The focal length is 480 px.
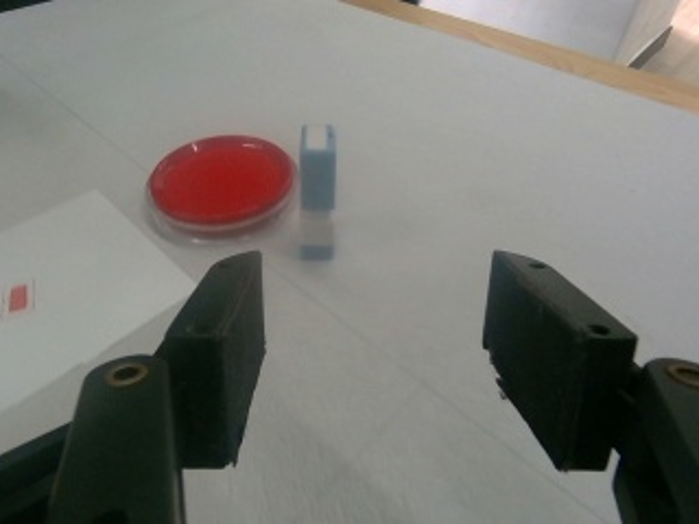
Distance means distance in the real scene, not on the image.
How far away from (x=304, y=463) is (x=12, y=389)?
117mm

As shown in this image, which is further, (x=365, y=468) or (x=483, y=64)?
(x=483, y=64)

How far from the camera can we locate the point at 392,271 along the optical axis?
0.224m

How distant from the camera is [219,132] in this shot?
0.308m

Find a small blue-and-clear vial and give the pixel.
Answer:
(320, 188)

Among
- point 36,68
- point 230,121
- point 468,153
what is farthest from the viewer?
point 36,68

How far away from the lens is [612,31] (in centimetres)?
142.4

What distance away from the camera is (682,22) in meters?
2.174

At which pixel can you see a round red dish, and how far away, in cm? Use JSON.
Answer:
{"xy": [223, 184], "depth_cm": 24.8}

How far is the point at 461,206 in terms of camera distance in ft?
0.850

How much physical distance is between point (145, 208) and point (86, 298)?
64mm

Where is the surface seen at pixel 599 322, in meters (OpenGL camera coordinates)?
(0.038, -0.009, -0.073)

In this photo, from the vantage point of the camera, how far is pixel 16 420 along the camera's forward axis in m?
0.168

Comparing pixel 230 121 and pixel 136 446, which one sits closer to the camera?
pixel 136 446

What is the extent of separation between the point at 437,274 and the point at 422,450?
0.279 ft

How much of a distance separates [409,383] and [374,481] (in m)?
0.040

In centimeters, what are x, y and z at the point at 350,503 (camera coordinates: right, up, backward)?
(0.0, -7.8, -15.3)

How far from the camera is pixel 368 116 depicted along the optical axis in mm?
325

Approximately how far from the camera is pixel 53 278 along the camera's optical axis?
0.710 feet
